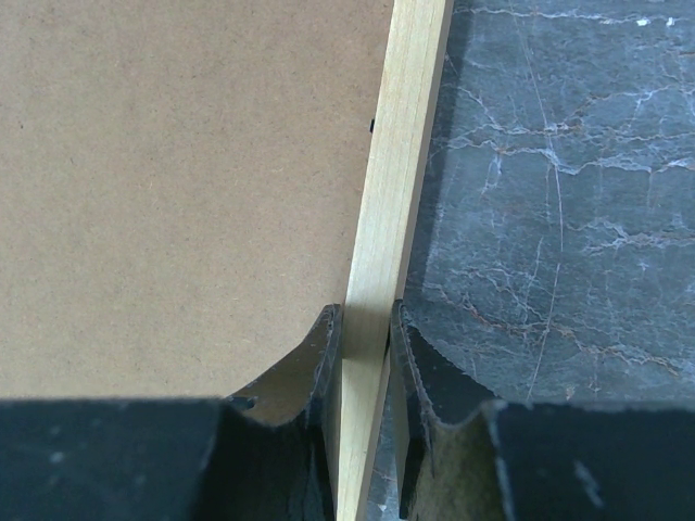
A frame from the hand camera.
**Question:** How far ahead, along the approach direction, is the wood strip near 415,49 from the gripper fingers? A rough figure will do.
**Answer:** Something like 5 cm.

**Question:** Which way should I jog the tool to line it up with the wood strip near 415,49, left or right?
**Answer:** Should be right.

